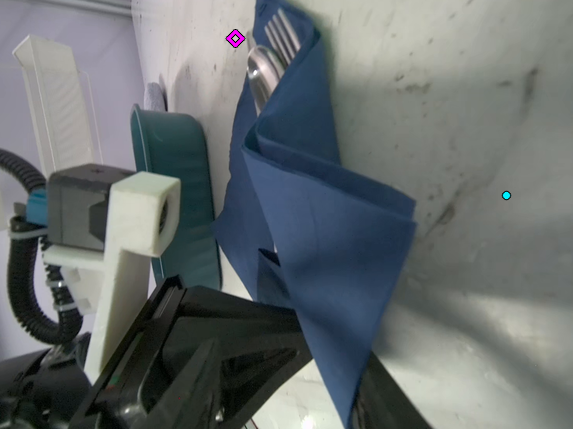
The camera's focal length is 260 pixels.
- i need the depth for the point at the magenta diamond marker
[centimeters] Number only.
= 19.6
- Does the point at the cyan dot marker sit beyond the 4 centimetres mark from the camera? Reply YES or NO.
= YES
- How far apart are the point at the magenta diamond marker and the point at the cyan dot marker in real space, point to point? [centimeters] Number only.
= 20.0
